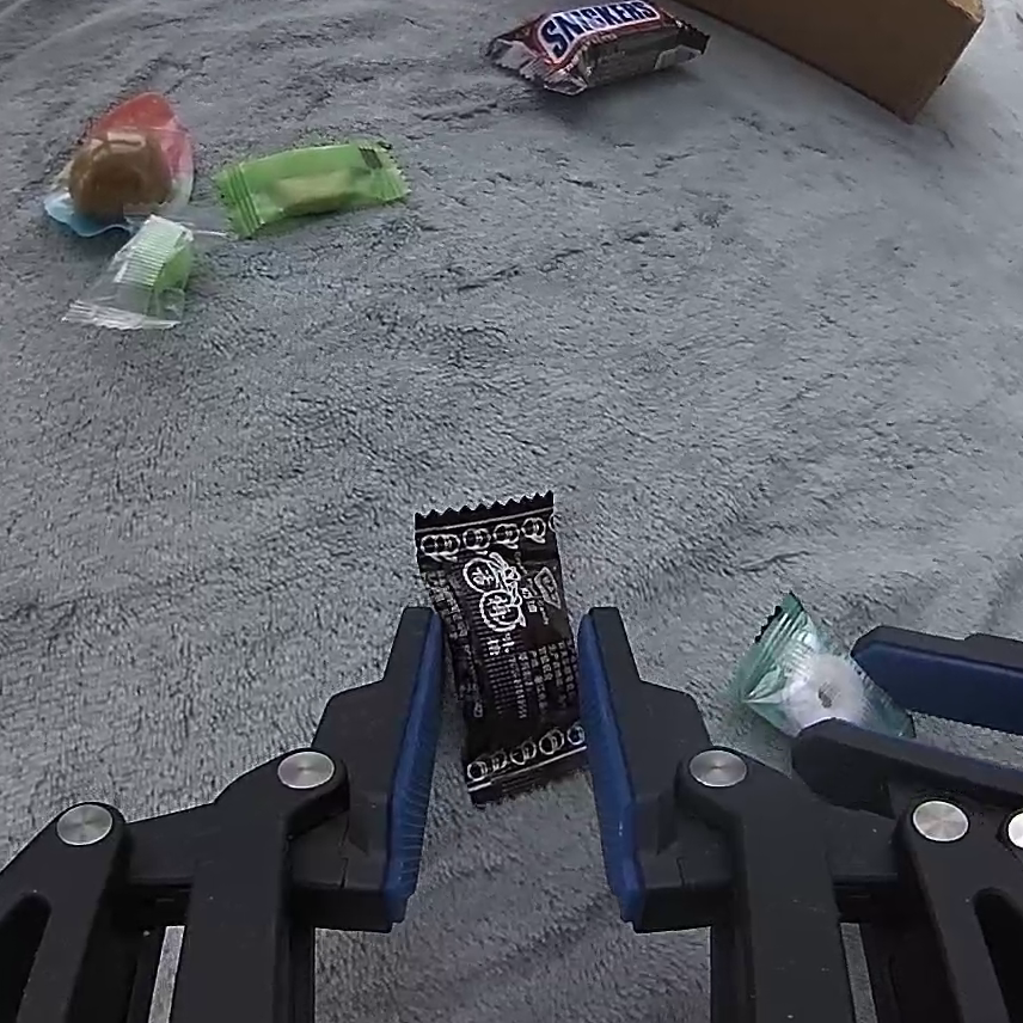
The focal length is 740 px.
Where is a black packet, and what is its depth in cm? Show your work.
Pixel: (508, 663)
Endpoints: (480, 505), (527, 785)
Apparent size = sqrt((527 - 480)^2 + (785 - 505)^2) = 284 px
Physical size ≈ 4.9 cm
Distance from the camera = focal length * physical size / apparent size = 740 * 4.9 / 284 = 12.8 cm
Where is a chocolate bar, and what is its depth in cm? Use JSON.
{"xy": [595, 46], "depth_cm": 20.5}
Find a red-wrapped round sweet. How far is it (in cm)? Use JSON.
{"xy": [123, 172], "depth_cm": 14.8}
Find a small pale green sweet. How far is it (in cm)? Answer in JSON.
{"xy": [148, 262], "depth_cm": 14.0}
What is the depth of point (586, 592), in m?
0.137
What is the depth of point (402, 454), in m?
0.144
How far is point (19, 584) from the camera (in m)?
0.113
